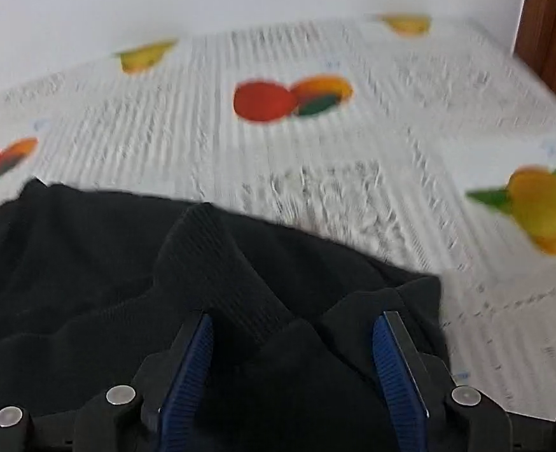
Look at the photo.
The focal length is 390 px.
<question>Give the range difference of the spot at (49, 81) relative to the spot at (491, 253).</question>
<answer>by 154 mm</answer>
<question>Give the range difference of the spot at (397, 80) relative to the spot at (451, 260).</question>
<answer>by 93 mm</answer>
<question>Give the range difference of the spot at (5, 23) relative to the spot at (270, 142).</question>
<answer>by 52 mm</answer>
<question>What's the straight distance from the spot at (5, 23) over to the spot at (49, 81)?</question>
<answer>84 mm</answer>
